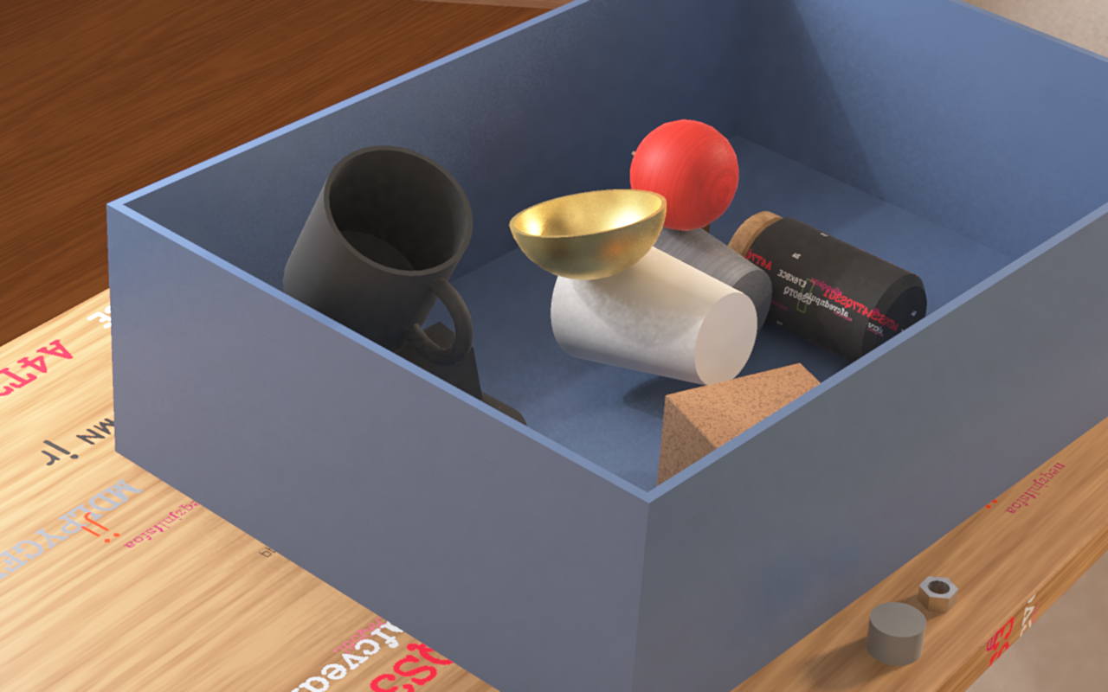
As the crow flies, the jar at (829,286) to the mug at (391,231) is 0.32 m.
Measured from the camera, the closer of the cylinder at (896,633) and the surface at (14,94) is the cylinder at (896,633).
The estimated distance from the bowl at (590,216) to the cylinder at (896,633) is 0.33 m.
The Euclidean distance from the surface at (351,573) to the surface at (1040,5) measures 0.91 m.
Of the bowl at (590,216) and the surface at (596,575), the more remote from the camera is the bowl at (590,216).
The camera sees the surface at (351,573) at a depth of 1.51 m.
